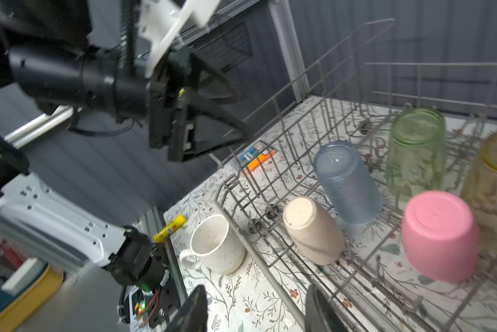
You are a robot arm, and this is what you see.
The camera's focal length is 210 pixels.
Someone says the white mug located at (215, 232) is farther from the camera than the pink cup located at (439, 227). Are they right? yes
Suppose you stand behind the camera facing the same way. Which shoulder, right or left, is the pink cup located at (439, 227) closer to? right
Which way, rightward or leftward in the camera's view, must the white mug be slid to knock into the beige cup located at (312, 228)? rightward
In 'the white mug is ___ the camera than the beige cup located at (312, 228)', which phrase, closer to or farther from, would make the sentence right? farther from
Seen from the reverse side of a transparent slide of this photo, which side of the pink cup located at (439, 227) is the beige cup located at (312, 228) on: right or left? right
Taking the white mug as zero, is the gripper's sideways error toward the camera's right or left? right
